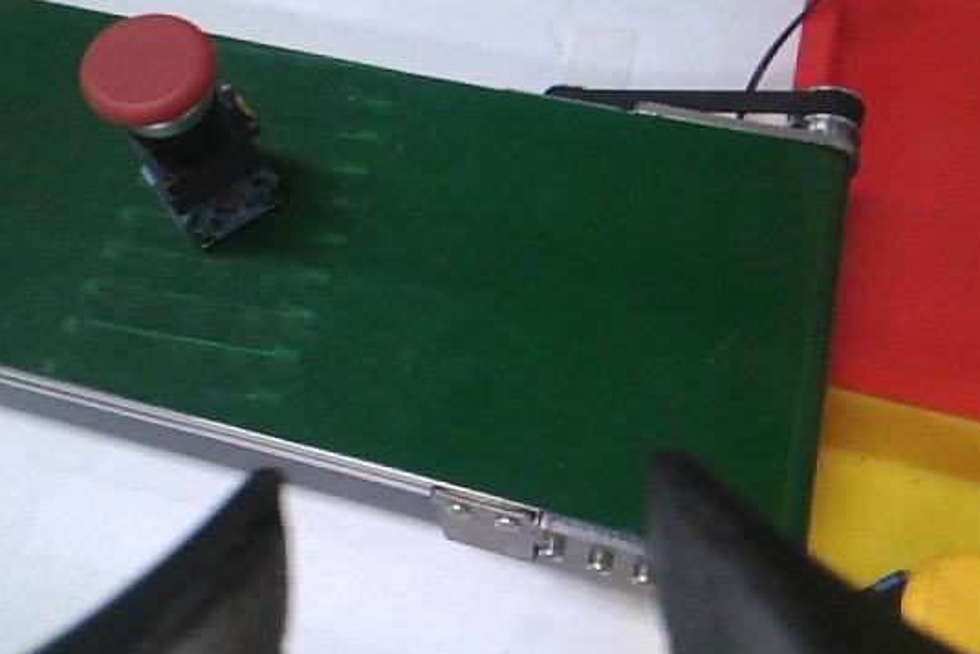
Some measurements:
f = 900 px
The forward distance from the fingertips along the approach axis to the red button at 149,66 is 15.6cm.
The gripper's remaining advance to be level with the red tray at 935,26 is 34.1cm.
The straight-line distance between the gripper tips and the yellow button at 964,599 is 19.3cm.
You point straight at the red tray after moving 21.5cm to the right and 3.5cm up.
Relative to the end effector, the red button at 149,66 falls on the left.
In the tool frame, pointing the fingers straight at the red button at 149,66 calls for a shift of 8.9cm to the left and 3.9cm up.
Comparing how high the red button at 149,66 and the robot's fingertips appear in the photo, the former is higher.
